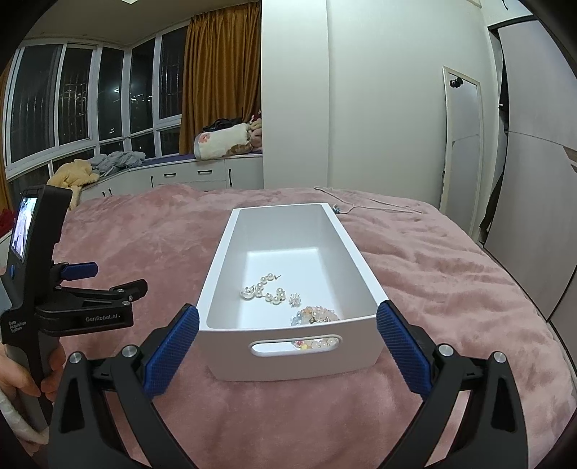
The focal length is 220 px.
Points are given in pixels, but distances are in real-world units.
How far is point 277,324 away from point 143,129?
9.622 feet

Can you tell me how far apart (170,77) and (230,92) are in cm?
88.6

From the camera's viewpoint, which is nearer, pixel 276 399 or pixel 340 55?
pixel 276 399

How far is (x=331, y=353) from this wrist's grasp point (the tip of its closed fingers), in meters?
0.105

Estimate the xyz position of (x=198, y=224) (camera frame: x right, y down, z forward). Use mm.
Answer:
(-235, -39, 542)

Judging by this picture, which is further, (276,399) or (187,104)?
(187,104)

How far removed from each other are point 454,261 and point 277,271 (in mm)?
361

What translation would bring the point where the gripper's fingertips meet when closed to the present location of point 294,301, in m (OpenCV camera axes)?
(0.007, 0.058, 0.201)

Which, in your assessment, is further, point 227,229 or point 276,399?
point 227,229

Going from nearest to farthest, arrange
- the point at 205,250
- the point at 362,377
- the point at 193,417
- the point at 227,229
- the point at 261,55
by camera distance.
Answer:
the point at 193,417 → the point at 362,377 → the point at 227,229 → the point at 205,250 → the point at 261,55

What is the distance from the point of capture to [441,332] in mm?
229

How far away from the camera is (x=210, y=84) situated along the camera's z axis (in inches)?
66.30

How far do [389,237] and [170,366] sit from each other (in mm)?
489

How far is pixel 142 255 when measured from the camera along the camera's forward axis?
396 mm

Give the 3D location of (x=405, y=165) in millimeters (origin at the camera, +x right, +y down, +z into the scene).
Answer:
(751, -479, 1226)

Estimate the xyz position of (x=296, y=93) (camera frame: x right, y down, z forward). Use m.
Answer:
(0.042, -0.814, 1.046)

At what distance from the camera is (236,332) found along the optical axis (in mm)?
170

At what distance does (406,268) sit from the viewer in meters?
0.372

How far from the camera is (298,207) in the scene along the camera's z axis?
424mm

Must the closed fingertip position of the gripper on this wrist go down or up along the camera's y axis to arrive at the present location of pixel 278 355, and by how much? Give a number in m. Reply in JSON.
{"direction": "down", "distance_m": 0.072}

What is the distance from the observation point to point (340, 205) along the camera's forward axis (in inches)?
25.29

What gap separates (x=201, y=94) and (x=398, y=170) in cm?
190.5

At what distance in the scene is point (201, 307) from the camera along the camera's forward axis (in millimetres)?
193

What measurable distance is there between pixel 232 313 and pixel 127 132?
120.73 inches

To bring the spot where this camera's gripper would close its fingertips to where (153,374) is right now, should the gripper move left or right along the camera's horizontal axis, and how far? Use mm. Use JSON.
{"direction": "left", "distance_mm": 52}

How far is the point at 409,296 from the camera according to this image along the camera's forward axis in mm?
306

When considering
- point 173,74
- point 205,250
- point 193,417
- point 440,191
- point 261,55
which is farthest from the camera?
point 173,74
